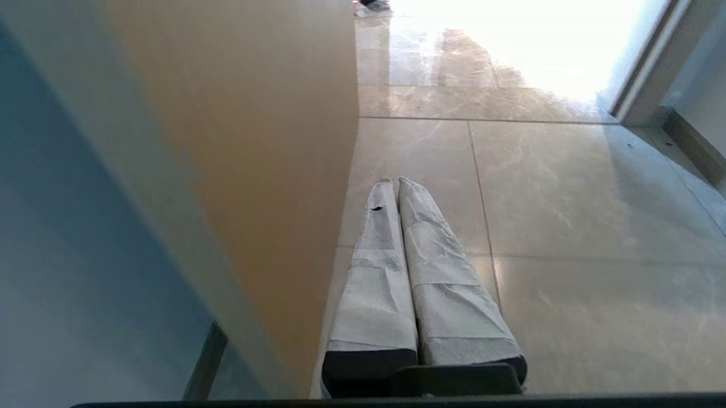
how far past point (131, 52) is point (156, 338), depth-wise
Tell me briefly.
Relative to point (131, 52), point (156, 338) is further back by 382 millimeters.
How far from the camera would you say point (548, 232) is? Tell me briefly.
The z-distance from the camera to point (548, 232) is 990 millimeters.
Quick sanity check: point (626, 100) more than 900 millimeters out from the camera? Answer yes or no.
yes
